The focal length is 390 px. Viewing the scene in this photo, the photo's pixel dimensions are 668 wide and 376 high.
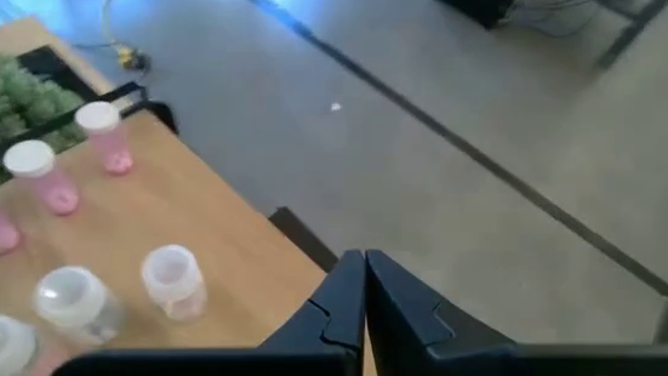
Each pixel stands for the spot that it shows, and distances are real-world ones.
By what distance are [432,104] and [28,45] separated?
5.469 feet

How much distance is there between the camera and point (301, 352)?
0.116ft

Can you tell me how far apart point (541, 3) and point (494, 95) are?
3.583 feet

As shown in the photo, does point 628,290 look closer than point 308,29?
Yes

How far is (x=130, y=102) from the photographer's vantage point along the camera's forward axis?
1.210ft

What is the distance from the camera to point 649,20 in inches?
84.50

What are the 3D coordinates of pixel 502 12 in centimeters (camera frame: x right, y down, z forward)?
(99.4, -103.4, 234.3)

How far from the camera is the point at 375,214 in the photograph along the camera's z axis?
4.894 feet

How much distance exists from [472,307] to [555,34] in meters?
1.972

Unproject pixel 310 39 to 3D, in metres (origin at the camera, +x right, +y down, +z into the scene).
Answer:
(-0.118, -0.754, 2.018)

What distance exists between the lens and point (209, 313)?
27.7 cm

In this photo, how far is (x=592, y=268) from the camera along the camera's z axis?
60.53 inches

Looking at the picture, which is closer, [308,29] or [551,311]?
[551,311]

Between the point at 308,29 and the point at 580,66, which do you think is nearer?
the point at 308,29

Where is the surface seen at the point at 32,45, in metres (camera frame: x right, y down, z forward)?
(-0.366, -0.172, 0.474)

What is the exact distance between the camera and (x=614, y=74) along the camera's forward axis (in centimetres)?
232.0

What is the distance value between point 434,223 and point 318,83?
2.754 ft

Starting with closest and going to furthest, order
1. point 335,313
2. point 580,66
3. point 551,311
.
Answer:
point 335,313
point 551,311
point 580,66

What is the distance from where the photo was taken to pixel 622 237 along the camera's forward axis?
165.6 cm

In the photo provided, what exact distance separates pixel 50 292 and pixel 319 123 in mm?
1528

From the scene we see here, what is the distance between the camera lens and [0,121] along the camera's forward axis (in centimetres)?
36.5

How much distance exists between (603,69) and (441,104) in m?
1.190

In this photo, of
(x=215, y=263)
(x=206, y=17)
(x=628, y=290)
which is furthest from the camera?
(x=206, y=17)
